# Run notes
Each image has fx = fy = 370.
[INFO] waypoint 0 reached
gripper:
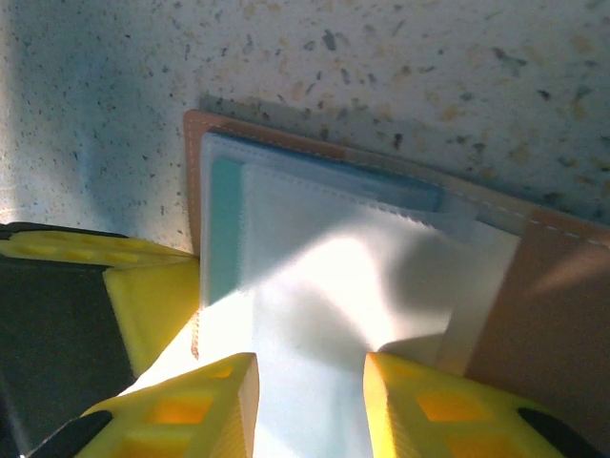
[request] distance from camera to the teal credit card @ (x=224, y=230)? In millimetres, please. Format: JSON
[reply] {"result_mm": 117}
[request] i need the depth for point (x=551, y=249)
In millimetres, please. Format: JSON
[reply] {"result_mm": 69}
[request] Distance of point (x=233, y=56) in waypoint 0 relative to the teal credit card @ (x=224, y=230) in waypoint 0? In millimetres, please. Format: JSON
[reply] {"result_mm": 51}
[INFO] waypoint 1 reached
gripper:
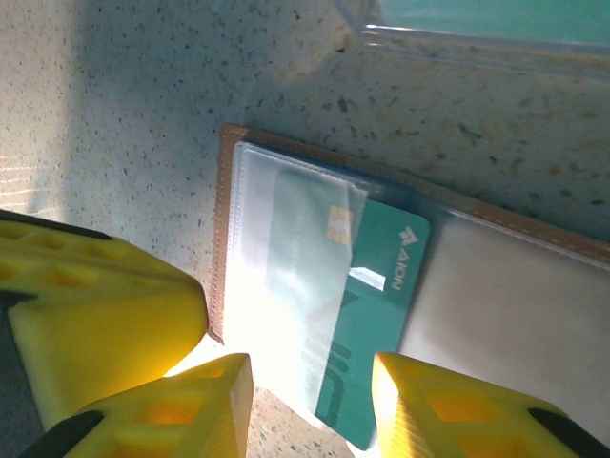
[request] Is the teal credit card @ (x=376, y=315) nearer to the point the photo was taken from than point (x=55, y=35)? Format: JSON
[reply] {"result": true}
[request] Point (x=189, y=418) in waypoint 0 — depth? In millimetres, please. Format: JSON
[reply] {"result_mm": 72}
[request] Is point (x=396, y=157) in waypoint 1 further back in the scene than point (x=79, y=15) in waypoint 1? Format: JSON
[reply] {"result": false}
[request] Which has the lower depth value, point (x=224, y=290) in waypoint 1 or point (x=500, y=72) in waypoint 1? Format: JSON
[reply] {"result": "point (x=500, y=72) in waypoint 1"}
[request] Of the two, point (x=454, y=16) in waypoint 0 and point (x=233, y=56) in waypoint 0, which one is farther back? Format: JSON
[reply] {"result": "point (x=233, y=56) in waypoint 0"}
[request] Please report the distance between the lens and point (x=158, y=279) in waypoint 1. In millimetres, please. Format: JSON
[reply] {"result_mm": 90}
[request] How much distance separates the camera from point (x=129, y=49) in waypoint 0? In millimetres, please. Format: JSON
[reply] {"result_mm": 137}
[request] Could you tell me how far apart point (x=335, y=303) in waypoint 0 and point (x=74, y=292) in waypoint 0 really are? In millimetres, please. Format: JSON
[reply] {"result_mm": 70}
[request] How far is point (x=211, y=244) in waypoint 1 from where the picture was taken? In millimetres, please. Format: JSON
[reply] {"result_mm": 180}
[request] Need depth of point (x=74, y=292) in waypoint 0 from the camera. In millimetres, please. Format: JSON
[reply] {"result_mm": 100}
